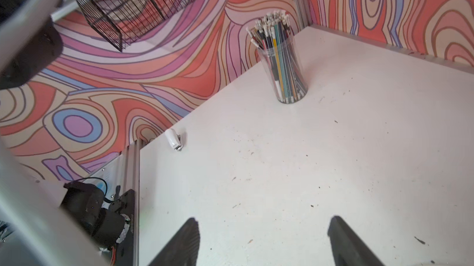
In this image, the pencil cup sits on the gripper's right.
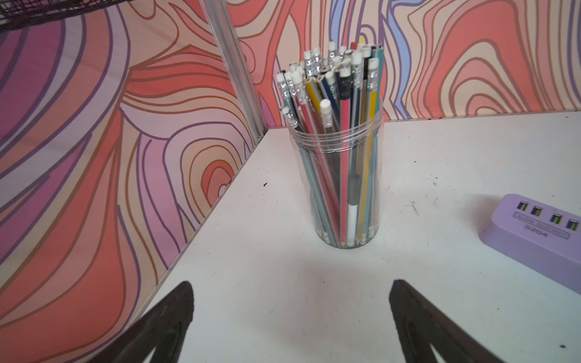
In this image, the purple power strip sits on the gripper's right.
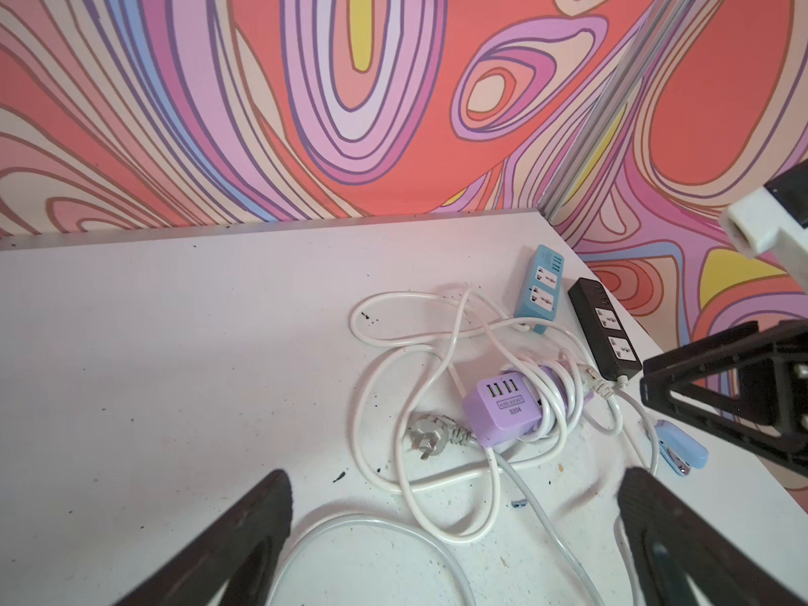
In this image, the blue power strip sits on the gripper's right.
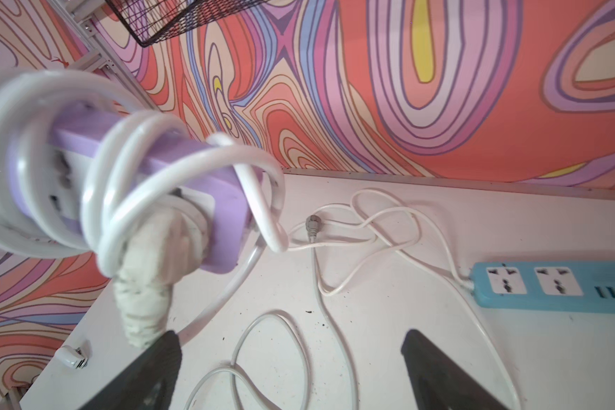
In this image, the blue power strip sits on the gripper's right.
